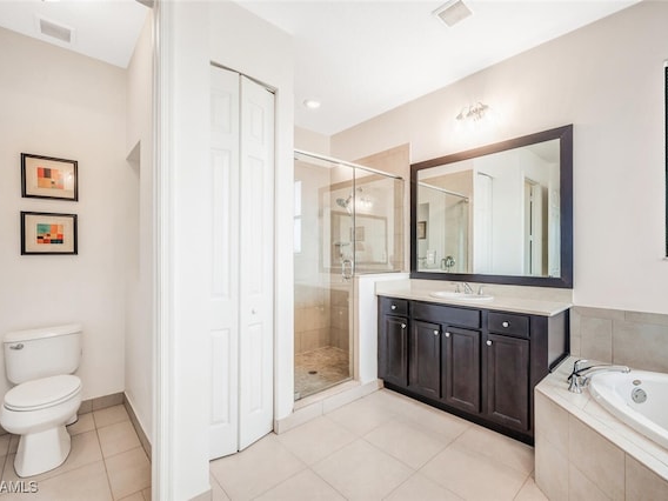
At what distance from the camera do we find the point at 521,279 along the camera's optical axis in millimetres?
2585

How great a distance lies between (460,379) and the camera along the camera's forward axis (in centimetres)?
242

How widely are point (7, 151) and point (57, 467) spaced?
2.10m

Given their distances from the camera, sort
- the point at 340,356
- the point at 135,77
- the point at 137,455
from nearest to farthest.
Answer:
the point at 137,455 < the point at 135,77 < the point at 340,356

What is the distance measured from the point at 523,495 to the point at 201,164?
2379mm

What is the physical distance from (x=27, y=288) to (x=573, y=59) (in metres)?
4.24

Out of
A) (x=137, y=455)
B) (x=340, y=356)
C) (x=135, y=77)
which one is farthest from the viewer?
(x=340, y=356)

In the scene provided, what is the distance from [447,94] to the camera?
304cm

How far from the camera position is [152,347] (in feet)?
5.12

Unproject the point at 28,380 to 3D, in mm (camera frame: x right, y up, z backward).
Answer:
(-2058, -877, -2187)

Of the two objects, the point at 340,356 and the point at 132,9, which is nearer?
the point at 132,9

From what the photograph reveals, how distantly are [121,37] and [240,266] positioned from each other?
1900 millimetres

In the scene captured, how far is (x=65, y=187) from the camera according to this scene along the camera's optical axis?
2.45m

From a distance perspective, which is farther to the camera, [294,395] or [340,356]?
[340,356]

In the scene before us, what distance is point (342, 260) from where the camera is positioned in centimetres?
324

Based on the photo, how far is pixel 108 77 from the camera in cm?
263

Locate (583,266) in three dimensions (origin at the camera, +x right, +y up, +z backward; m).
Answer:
(1.76, -0.11, -2.29)

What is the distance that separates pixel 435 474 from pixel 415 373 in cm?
89

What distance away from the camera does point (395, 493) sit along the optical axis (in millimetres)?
1719

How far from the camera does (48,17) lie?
213cm

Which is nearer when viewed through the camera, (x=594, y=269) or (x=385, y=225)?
(x=594, y=269)

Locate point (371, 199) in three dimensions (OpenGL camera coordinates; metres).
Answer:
(0.40, 0.54, -3.47)

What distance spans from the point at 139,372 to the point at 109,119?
2005mm
